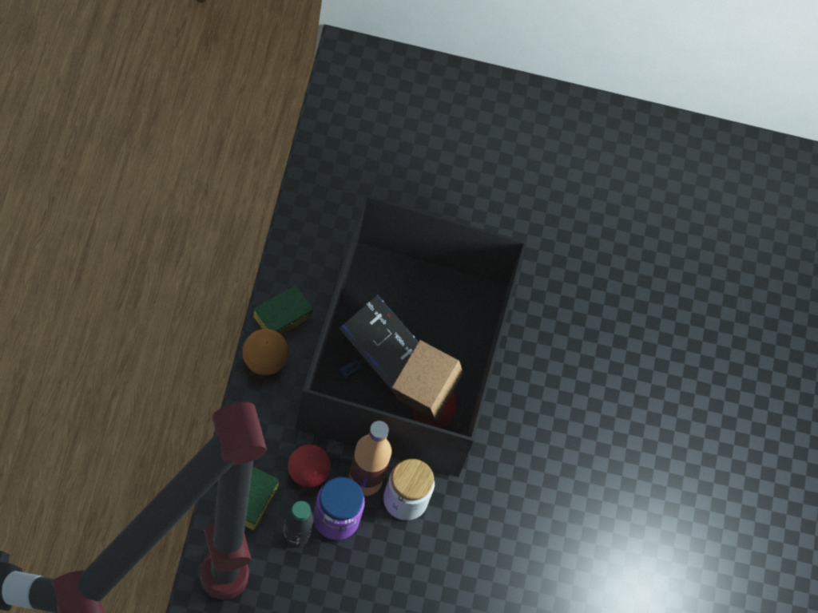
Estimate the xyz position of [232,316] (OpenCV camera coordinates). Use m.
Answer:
(-0.418, 0.024, 4.345)

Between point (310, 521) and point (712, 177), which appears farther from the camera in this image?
point (712, 177)

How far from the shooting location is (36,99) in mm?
4540

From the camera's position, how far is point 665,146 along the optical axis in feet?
11.82

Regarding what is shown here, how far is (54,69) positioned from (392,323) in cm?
170.4

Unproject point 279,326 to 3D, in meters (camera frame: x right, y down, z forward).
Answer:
(-0.232, 0.035, 3.293)

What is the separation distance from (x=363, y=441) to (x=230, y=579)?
316 millimetres

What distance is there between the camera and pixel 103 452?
4.16m

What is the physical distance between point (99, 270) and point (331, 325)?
3.875 ft

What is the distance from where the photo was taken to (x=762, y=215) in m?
3.56

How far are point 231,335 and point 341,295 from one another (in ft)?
3.29

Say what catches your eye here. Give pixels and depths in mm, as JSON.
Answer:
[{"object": "sponge", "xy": [283, 311], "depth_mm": 3306}]

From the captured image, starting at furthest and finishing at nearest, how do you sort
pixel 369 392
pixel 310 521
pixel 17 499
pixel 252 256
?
1. pixel 252 256
2. pixel 17 499
3. pixel 369 392
4. pixel 310 521

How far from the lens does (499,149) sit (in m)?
3.55

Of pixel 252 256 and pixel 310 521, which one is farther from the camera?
pixel 252 256

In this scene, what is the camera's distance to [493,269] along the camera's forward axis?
3.38 metres

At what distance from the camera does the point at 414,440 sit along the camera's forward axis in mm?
3153

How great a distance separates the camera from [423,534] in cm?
318.8
